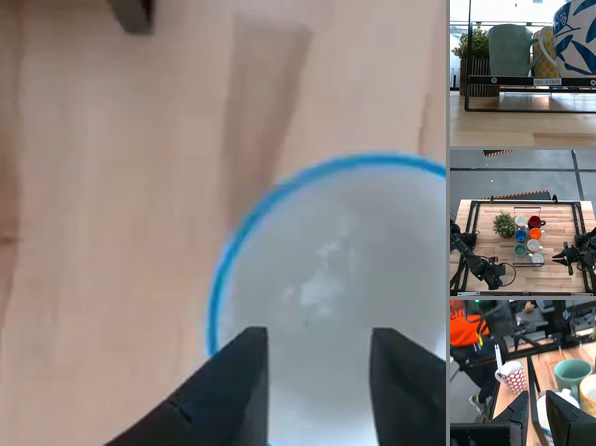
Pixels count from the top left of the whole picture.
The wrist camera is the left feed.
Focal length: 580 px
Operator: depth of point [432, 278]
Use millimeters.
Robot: 147 mm
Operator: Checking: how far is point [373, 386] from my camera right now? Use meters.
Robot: 0.097 m
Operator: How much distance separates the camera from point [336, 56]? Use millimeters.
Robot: 241 mm
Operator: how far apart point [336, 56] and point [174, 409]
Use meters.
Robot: 0.200 m
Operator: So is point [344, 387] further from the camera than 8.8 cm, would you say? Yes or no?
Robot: Yes
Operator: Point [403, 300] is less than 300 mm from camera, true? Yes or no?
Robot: Yes
